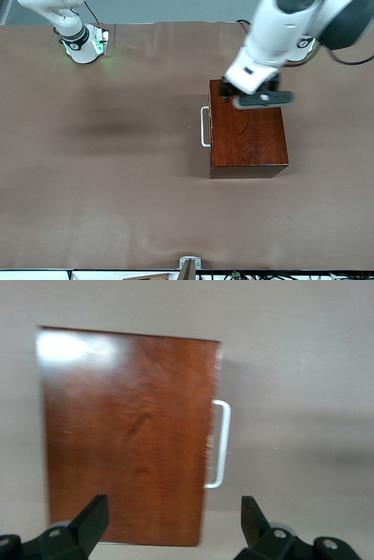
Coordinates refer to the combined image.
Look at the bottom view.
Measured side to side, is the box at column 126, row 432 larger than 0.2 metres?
yes

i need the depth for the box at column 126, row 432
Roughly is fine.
about 34 centimetres

